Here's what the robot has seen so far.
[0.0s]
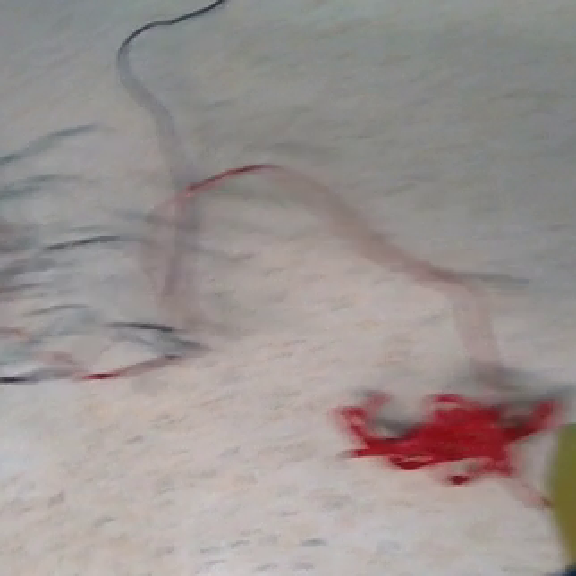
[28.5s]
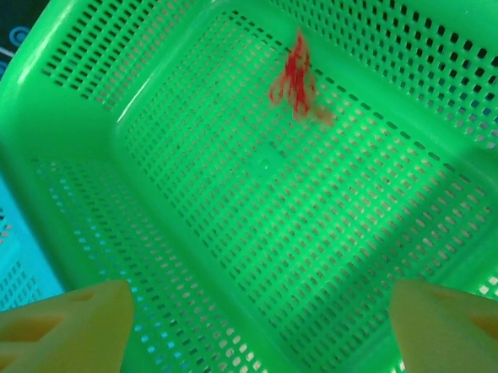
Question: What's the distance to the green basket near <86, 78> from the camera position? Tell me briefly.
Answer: 288 millimeters or so.

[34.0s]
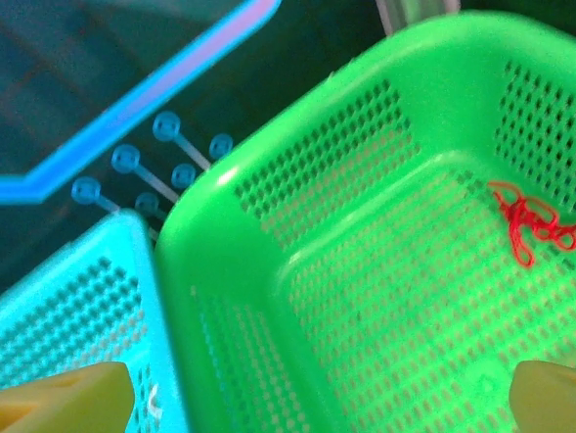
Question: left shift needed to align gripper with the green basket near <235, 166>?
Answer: yes

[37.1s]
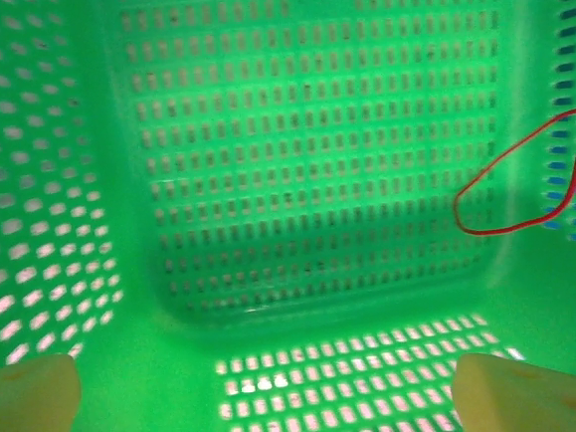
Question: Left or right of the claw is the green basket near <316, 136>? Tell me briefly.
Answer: Right, as far as I can tell.

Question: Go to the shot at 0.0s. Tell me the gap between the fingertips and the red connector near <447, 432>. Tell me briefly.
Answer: Approximately 160 millimeters.

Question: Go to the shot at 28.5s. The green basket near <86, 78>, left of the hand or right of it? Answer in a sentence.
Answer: I'm going with left.

